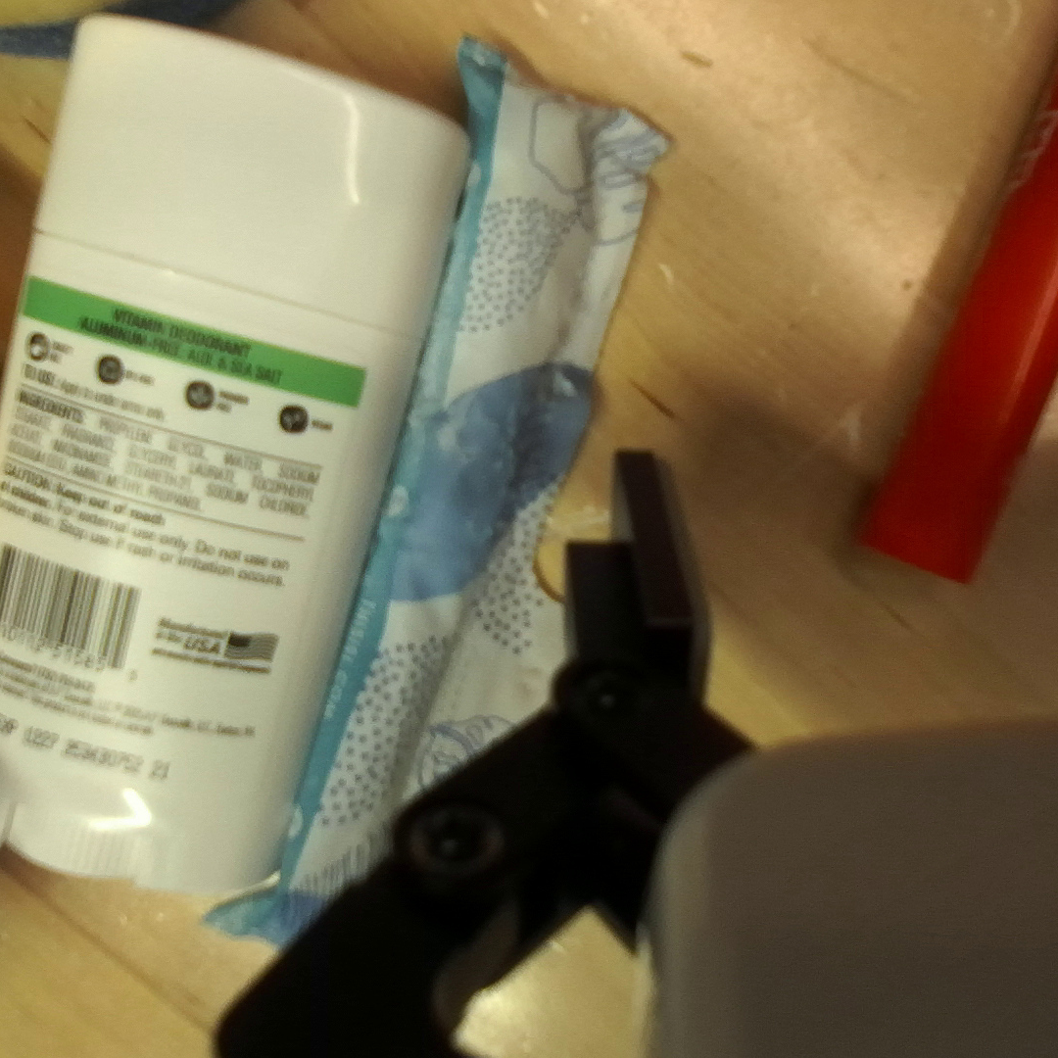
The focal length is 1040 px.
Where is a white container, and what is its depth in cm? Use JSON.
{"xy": [251, 181], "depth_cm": 13.2}
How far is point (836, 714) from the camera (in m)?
0.176
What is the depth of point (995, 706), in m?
0.176
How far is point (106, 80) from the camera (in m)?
0.134
